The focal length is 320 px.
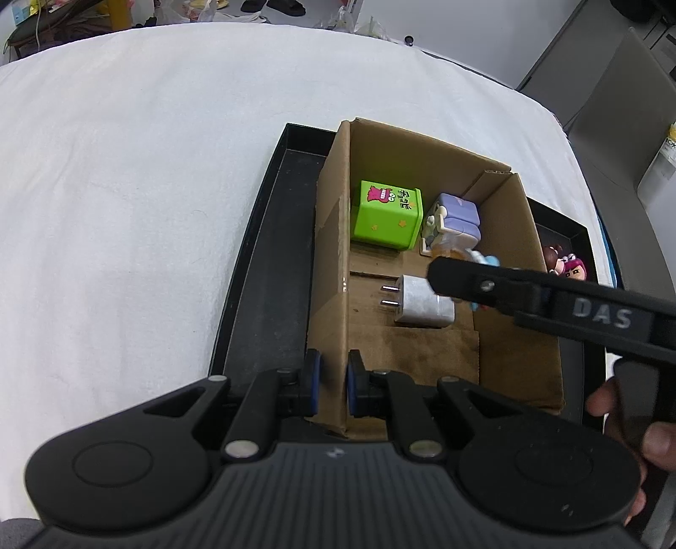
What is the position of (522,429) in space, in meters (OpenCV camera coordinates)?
(0.045, 0.035, 0.060)

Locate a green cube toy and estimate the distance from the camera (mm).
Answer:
[387, 213], 231 mm

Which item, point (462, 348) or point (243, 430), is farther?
point (462, 348)

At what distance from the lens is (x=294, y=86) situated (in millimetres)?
349

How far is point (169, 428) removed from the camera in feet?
0.201

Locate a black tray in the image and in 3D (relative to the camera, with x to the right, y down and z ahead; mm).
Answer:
(262, 270), at (-60, -10, 252)

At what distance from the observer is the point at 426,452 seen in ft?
0.190

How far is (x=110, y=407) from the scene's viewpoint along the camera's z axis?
18.7 centimetres

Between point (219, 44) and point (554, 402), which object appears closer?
point (554, 402)

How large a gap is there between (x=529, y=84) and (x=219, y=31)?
1486 mm

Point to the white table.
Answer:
(148, 168)

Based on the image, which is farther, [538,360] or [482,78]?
[482,78]

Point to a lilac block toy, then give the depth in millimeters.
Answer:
(456, 220), 252 millimeters

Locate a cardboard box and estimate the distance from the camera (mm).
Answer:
(333, 270), 160 mm

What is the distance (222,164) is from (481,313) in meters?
0.282

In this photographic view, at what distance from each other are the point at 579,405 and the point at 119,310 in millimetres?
493

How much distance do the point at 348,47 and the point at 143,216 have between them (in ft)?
1.359

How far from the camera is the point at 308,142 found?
0.296 metres

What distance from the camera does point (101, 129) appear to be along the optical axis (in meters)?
0.272

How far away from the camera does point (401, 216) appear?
232mm

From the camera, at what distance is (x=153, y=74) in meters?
0.318

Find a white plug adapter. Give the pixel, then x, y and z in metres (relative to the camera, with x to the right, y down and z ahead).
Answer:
(422, 302), at (0.069, 0.016, 0.245)

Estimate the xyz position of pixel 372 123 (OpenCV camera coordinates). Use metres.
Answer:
(0.026, -0.113, 0.202)
